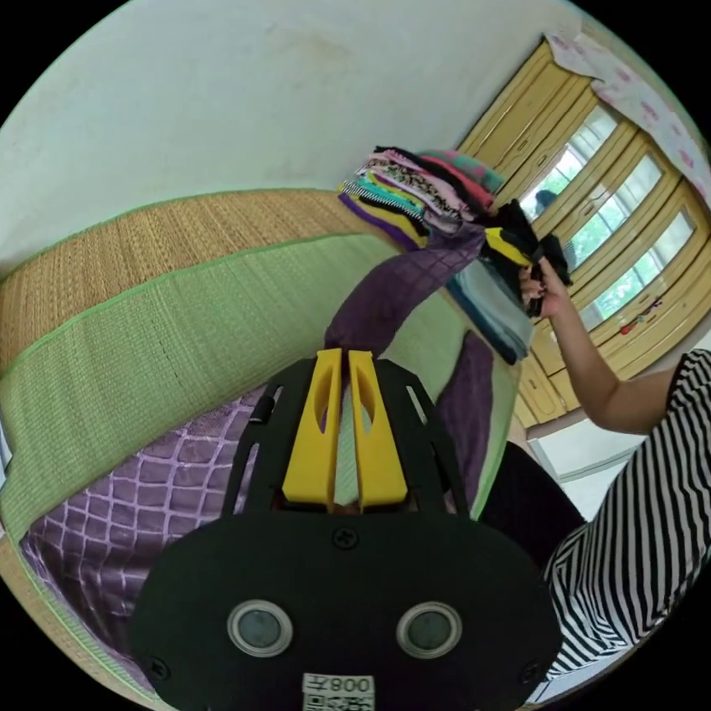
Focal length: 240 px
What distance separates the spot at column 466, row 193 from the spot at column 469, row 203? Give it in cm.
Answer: 4 centimetres
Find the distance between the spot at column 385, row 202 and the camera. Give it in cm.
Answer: 76 centimetres
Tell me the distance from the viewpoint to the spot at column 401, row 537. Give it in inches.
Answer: 2 inches
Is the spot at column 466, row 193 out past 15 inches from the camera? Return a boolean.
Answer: True
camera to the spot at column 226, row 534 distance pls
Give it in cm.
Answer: 4 centimetres
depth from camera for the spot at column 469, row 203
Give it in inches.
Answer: 27 inches
